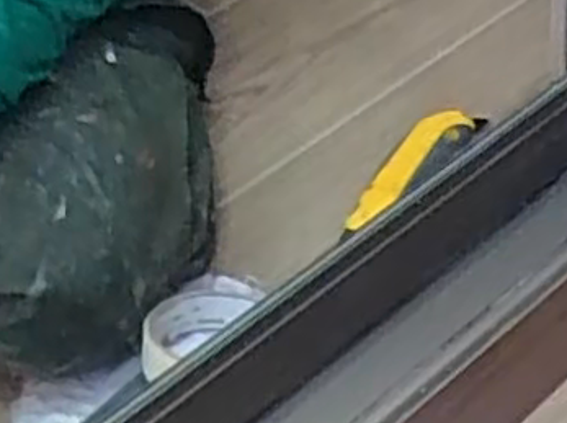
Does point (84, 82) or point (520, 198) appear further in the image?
point (84, 82)

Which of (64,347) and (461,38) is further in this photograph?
(461,38)

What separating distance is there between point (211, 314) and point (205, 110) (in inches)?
8.74

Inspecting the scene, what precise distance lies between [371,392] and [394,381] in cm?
1.3

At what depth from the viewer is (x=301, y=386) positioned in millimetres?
545

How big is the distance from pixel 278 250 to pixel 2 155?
0.200m

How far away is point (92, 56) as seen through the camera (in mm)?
700

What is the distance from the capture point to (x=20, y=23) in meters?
0.676

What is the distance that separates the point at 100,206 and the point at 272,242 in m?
0.158

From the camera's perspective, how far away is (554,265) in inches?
22.51

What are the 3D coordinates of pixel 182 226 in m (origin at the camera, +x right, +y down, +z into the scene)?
(-0.063, 0.009, 0.696)

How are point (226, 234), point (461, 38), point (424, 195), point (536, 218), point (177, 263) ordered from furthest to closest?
point (461, 38) → point (226, 234) → point (177, 263) → point (536, 218) → point (424, 195)

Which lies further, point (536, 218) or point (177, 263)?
point (177, 263)

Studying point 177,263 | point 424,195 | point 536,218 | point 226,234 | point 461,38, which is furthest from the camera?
point 461,38

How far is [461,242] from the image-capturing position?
600 mm

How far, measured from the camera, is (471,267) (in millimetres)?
590

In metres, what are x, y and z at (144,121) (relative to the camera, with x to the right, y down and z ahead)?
(-0.089, -0.058, 0.707)

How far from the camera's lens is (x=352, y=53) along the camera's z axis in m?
0.918

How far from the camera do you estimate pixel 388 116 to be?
833 millimetres

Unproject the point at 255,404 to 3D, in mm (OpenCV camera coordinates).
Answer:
(-13, 93, 539)

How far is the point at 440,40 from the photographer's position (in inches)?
35.74

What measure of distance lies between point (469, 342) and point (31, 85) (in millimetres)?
313
